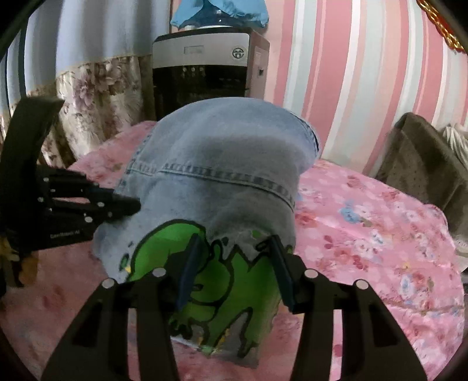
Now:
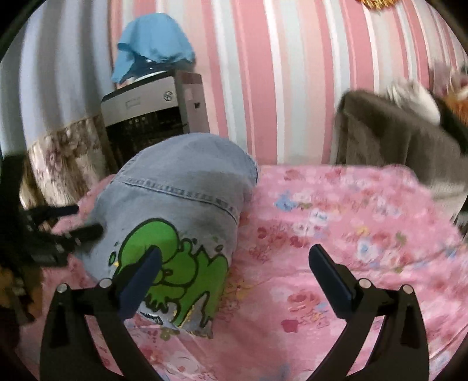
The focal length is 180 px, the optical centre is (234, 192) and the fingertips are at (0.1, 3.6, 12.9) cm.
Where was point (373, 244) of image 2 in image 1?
[412, 283]
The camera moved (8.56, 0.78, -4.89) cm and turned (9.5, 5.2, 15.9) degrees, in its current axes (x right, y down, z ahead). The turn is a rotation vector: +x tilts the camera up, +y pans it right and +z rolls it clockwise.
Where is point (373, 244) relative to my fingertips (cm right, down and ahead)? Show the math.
Match in image 1: (412, 283)
Lens distortion: too large to triangulate
Depth by eye ≈ 19.8 cm
Right of the camera ≈ 20.6 cm
Down from the camera ≈ 7.7 cm
From the fingertips = (right, down, depth) - fingertips = (20.6, 7.7, 19.8) - (0.1, 3.6, 12.9) = (20.5, 4.1, 6.9) cm
Between the fingers? no
